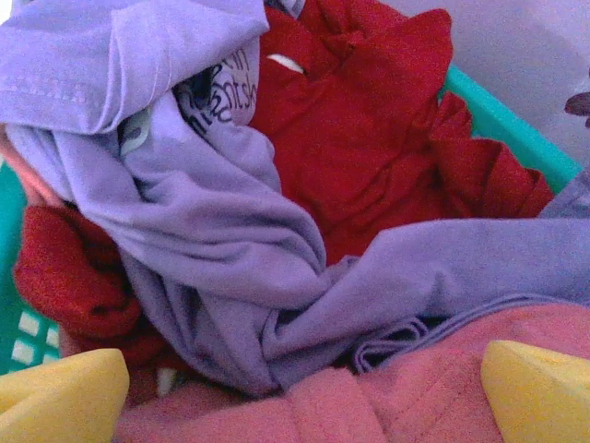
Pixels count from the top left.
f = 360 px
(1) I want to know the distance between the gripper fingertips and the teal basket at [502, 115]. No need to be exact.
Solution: About 0.19 m.
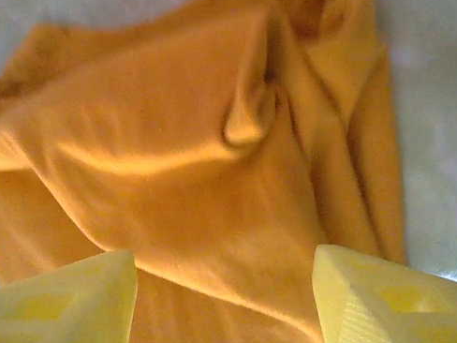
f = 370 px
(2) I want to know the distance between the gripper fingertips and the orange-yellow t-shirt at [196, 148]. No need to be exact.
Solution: About 0.04 m.
